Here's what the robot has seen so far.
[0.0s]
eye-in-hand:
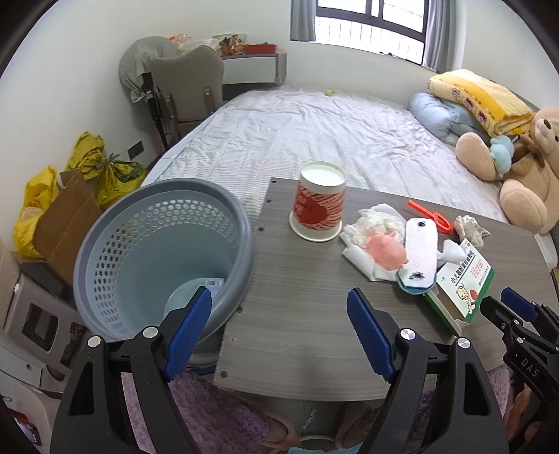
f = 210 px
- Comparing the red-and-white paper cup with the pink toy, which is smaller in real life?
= pink toy
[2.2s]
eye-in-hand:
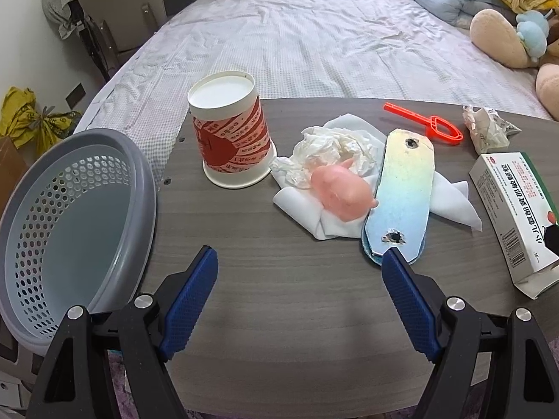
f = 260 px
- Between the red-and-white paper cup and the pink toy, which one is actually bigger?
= red-and-white paper cup
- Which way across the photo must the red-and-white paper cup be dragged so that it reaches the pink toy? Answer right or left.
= right
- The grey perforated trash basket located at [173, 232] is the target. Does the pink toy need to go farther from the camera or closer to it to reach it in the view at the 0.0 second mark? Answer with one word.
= farther
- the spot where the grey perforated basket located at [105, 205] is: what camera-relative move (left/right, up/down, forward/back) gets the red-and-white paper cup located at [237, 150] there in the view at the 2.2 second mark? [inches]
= left: 9.9, down: 2.4 and forward: 4.7
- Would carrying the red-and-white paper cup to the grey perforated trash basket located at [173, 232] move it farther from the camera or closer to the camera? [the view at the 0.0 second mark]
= farther
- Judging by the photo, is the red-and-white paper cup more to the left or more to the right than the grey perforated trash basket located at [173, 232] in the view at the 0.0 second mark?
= right
